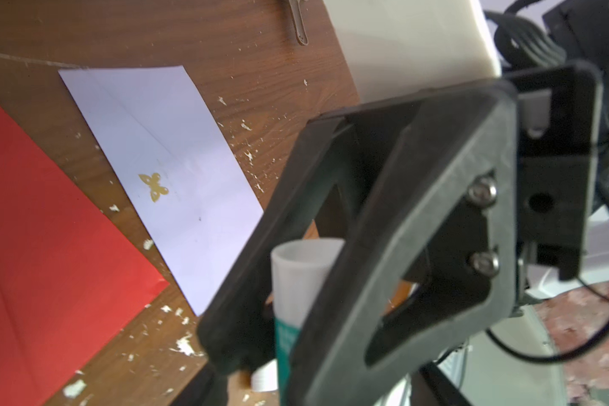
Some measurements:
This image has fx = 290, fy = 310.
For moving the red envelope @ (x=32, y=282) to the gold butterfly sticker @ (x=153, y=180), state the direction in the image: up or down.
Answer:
Up.
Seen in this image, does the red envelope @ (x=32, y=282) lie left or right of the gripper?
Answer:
Left.
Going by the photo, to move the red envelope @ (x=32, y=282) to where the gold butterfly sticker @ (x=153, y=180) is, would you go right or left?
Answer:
Right.
